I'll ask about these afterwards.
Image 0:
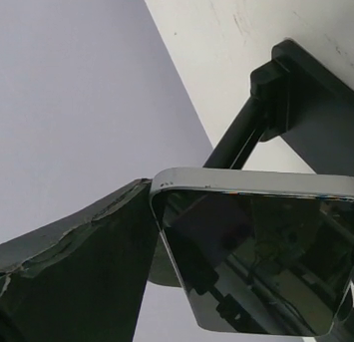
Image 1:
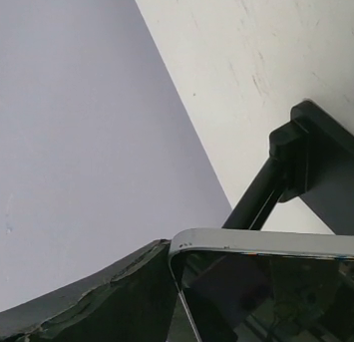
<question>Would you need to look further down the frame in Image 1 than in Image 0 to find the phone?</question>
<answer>yes</answer>
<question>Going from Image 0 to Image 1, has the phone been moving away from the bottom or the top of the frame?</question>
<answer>the top</answer>
